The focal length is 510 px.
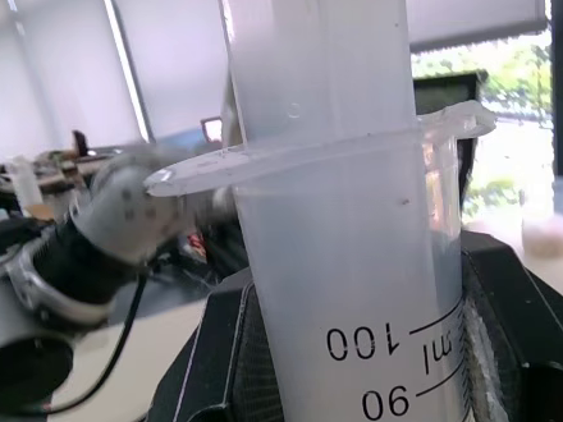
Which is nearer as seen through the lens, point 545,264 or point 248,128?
point 248,128

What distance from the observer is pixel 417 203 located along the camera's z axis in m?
0.070

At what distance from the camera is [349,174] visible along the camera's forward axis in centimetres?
6.9

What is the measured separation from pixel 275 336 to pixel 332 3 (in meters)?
0.049

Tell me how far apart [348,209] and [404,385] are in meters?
0.029

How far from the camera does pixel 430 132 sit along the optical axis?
0.070 meters

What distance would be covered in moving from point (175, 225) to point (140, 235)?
0.88 inches

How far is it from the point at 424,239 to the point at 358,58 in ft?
0.088

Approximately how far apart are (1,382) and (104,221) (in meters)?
0.118

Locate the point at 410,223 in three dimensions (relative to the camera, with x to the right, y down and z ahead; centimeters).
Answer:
(1.8, 0.2, 7.0)

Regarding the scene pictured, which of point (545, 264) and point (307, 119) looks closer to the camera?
point (307, 119)

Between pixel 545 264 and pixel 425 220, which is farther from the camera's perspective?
pixel 545 264

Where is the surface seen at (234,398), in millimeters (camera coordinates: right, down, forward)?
(-6, 23, 62)

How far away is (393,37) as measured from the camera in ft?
0.232

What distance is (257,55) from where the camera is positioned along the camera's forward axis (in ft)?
0.242

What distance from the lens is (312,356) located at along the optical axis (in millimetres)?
76

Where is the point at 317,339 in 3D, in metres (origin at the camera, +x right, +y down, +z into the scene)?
(0.005, 0.019, 0.075)

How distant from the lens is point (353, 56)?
70 millimetres

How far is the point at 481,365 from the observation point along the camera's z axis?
0.074 meters

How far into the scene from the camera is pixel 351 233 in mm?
70
